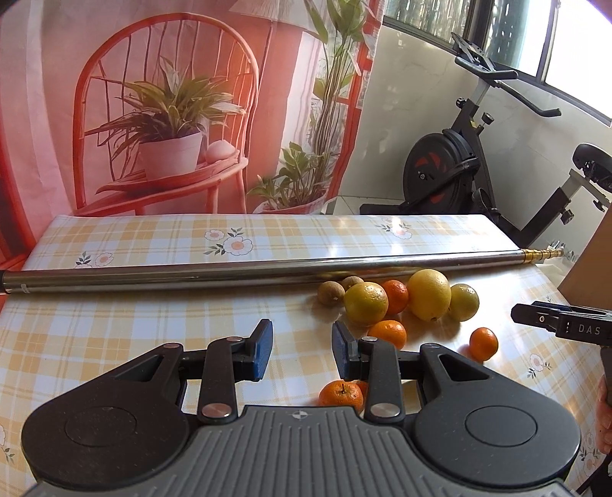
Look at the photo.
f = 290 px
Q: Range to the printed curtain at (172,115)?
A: Roughly 44.9 centimeters.
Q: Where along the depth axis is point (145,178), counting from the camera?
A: Roughly 48.6 centimeters.
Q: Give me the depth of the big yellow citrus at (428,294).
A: Roughly 28.8 centimeters.
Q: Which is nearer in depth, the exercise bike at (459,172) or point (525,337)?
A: Point (525,337).
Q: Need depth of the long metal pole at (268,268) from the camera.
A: Roughly 30.3 centimeters.
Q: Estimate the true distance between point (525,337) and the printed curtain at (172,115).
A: Roughly 69.7 centimeters.
